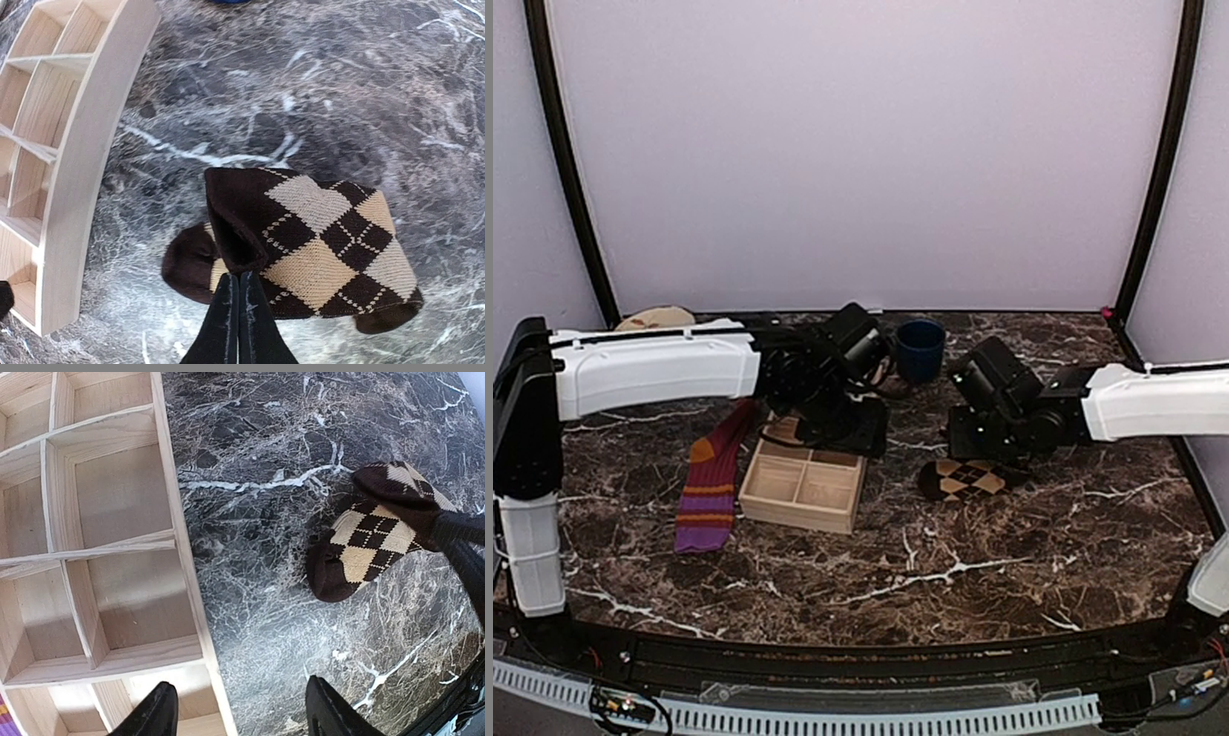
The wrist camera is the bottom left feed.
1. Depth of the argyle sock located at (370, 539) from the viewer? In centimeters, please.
21.1 cm
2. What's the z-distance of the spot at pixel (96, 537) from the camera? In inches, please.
6.9 in
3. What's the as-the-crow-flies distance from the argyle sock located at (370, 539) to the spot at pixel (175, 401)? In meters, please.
0.205 m
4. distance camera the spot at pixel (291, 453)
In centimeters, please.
20.4 cm
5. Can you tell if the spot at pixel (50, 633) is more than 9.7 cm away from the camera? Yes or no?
Yes
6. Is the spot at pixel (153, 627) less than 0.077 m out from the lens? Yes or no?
No
